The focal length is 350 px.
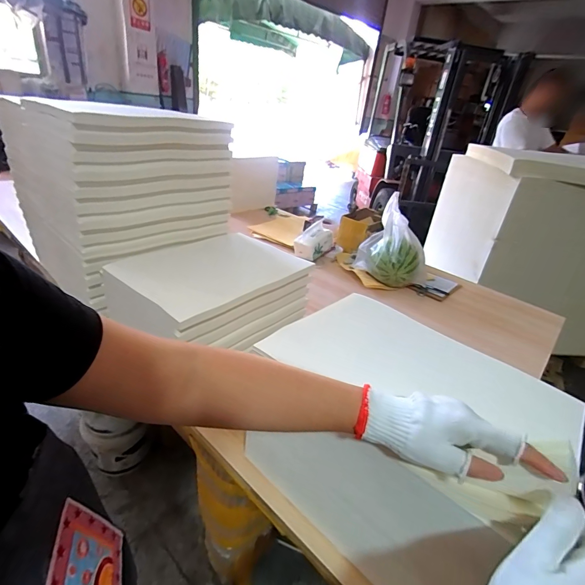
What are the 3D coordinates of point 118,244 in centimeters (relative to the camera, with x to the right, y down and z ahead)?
(-38.3, -10.5, 76.8)

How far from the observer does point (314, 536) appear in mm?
509

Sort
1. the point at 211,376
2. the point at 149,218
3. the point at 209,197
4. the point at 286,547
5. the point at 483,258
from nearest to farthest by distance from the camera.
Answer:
the point at 211,376 → the point at 149,218 → the point at 209,197 → the point at 286,547 → the point at 483,258

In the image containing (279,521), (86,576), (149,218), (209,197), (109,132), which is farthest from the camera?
(209,197)

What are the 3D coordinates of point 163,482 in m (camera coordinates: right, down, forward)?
(-0.497, 0.729, 1.340)

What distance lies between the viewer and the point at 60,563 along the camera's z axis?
8.59 inches

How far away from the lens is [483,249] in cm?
207.2

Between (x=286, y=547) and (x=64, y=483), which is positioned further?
(x=286, y=547)

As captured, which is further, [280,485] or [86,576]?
[280,485]

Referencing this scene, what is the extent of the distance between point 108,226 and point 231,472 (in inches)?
21.69

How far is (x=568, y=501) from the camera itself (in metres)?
0.285

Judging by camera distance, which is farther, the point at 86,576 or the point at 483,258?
the point at 483,258

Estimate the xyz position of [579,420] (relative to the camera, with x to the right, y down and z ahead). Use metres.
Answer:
(0.384, 0.171, 0.468)

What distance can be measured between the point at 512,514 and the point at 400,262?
0.934 m

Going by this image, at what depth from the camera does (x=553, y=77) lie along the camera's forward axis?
211.4 cm

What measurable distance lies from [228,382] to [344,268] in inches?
40.63

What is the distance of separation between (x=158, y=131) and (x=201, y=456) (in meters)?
0.700

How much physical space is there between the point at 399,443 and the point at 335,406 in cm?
6.9

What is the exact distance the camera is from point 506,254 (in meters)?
2.058

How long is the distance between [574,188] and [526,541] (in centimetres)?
204.0

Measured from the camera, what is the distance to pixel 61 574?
216 millimetres

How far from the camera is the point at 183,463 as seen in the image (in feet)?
4.549

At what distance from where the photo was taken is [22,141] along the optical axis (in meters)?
0.819
